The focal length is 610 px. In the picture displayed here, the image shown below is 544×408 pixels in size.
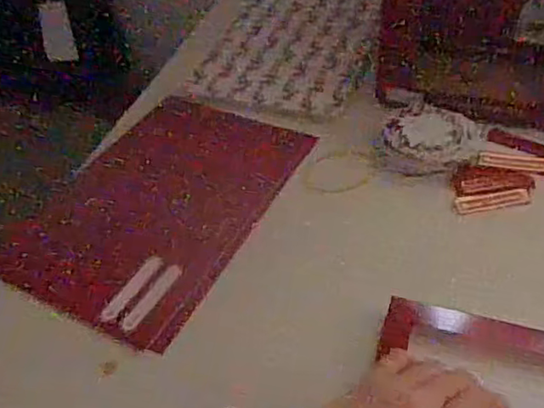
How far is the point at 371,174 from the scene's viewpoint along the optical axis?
1.774ft

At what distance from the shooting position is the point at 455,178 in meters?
0.52

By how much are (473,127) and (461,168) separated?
4.1 cm

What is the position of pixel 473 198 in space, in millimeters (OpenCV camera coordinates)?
(166, -5, 501)

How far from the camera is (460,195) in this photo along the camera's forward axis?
1.659ft

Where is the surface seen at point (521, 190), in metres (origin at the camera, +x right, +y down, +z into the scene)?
(0.206, -0.011, 0.503)

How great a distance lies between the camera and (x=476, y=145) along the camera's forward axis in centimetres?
53.6

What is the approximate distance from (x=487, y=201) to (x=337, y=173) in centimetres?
12.9

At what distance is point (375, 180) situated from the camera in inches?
21.14

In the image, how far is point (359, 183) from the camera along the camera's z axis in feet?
1.76

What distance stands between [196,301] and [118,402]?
9.0 centimetres

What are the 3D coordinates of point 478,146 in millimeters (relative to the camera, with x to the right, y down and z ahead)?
(182, -51, 536)

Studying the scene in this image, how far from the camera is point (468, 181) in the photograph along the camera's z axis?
0.52 metres

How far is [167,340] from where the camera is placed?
438 mm

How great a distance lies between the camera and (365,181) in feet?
1.76

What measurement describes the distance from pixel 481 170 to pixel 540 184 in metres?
0.05
